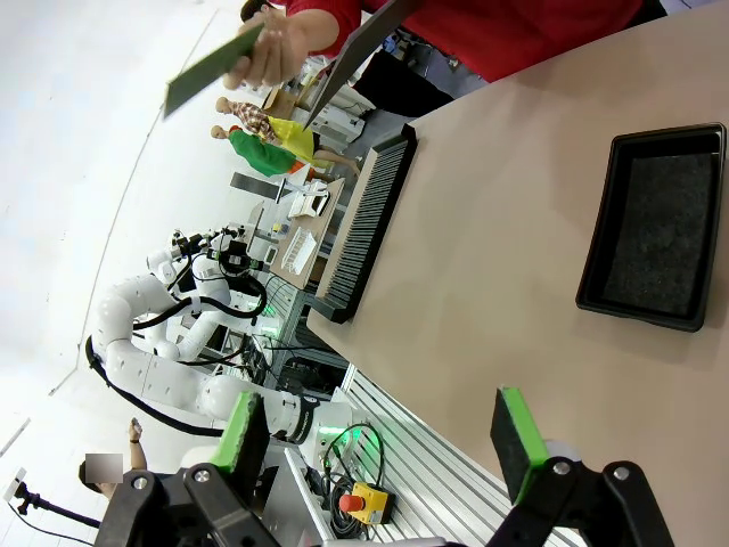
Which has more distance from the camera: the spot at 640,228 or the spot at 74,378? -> The spot at 74,378.
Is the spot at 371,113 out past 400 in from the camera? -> No.
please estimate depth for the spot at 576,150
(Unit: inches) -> 17.7 in.
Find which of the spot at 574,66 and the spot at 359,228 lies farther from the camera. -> The spot at 359,228.
